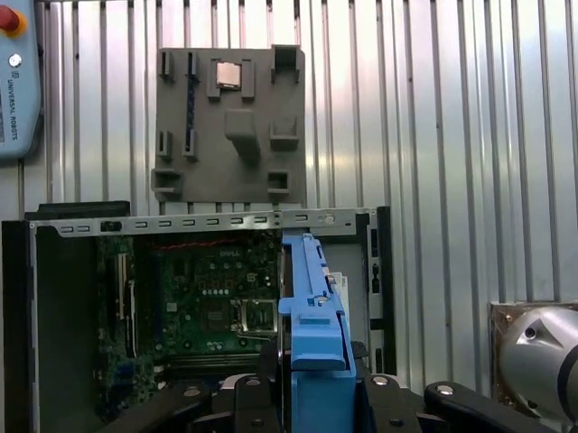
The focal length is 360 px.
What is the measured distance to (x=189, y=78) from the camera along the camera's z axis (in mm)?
484

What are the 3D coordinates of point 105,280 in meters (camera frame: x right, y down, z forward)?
(-0.244, 0.081, 0.479)

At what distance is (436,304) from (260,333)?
25.2 centimetres

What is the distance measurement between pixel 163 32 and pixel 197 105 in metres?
0.124

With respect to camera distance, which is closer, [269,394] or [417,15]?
[269,394]

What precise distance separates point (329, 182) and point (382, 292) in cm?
21.7

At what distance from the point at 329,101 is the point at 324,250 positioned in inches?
10.34

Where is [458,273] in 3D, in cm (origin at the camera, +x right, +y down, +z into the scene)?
(24.5, 7.6, 50.8)

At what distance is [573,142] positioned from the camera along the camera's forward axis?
0.517 m

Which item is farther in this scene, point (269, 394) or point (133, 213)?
point (133, 213)

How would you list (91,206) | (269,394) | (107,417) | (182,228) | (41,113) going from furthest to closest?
(41,113) → (107,417) → (91,206) → (182,228) → (269,394)

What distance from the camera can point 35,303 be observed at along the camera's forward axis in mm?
330

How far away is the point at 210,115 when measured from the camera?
19.73 inches

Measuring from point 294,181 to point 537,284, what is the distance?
0.380 meters

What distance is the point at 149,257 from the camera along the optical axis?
1.490 ft

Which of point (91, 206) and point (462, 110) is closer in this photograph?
point (91, 206)

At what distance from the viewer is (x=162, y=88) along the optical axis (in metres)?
0.502

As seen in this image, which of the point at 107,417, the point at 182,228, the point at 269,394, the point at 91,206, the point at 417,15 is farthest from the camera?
the point at 417,15

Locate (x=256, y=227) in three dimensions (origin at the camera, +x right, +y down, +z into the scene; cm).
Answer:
(-2.8, 0.7, 33.2)

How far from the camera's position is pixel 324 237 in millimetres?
344

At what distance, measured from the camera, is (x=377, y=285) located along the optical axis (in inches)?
13.19

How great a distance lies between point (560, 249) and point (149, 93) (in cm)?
63.3

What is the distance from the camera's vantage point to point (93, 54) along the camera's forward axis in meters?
0.511
